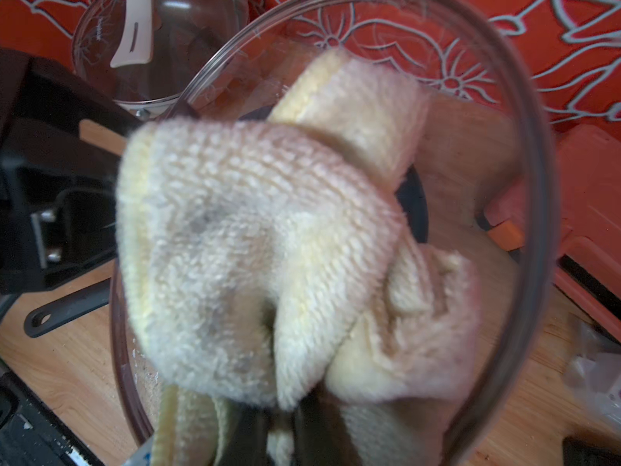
What's the camera's distance to the surface at <267, 376>?
A: 11.0cm
B: 6.8cm
Answer: B
Of the surface at <512, 193> and the surface at <37, 34>, which sits deeper in the scene?
A: the surface at <37, 34>
B: the surface at <512, 193>
Answer: A
How far from the camera would you say the surface at <531, 384> is?
A: 58.5cm
B: 35.7cm
Answer: B
Kindly provide the distance between the surface at <37, 34> and the surface at <267, 376>.
A: 40.3cm
B: 79.0cm
Answer: B
quick check: the surface at <570, 419> or the surface at <369, 150> closer to cam?
A: the surface at <570, 419>
B: the surface at <369, 150>
Answer: B
how far apart the surface at <531, 384> and the surface at <512, 193>
A: 68.3cm
B: 22.0cm
C: 120.1cm
D: 38.8cm
Answer: B
In this image, is the surface at <455, 211> over 70cm away from the camera?
A: No
B: Yes
Answer: A
How far is the surface at <570, 419> to the surface at <369, 150>?
A: 125.8cm
B: 76.0cm
C: 45.9cm
D: 208.4cm
Answer: C
